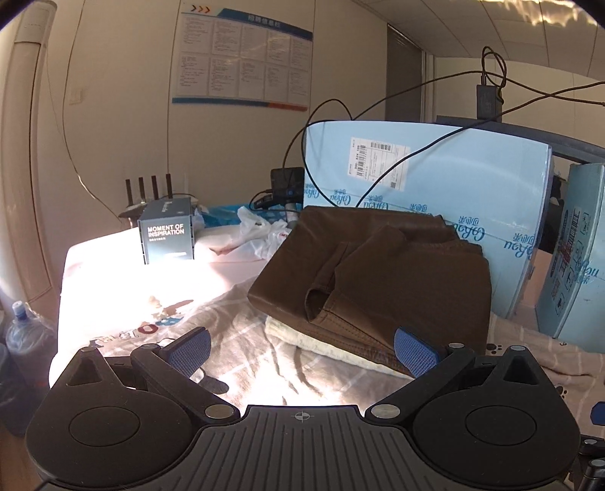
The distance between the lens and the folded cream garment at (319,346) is 0.288 metres.
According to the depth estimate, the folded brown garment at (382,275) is 0.295 metres from the camera.
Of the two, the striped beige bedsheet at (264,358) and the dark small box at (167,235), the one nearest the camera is the striped beige bedsheet.
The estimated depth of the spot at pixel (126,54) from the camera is 1.186 metres.
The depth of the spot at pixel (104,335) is 0.277 metres.
